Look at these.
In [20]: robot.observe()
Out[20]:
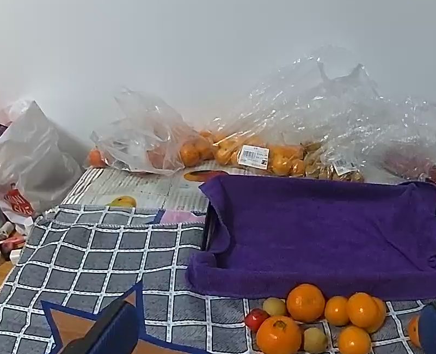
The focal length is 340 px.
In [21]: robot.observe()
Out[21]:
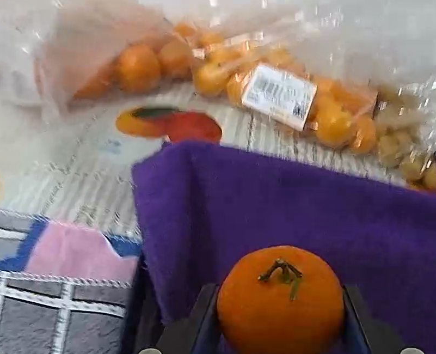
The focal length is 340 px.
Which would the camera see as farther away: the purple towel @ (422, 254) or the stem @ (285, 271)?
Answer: purple towel
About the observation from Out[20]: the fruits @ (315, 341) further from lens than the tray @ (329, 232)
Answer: Nope.
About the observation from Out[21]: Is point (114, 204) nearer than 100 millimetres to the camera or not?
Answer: Nope.
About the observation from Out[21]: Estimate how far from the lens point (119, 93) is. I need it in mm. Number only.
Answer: 277
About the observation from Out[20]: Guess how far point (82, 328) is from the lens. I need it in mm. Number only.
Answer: 311
